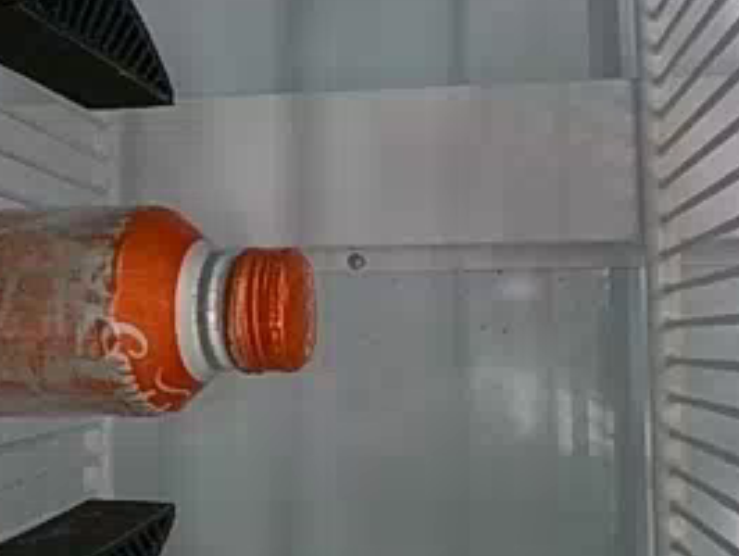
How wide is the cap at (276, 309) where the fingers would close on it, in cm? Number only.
2.6
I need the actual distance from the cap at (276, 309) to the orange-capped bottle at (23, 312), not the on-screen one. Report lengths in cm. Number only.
6.5
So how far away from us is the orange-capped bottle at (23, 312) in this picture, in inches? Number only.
6.1
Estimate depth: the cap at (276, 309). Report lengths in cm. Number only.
16.5
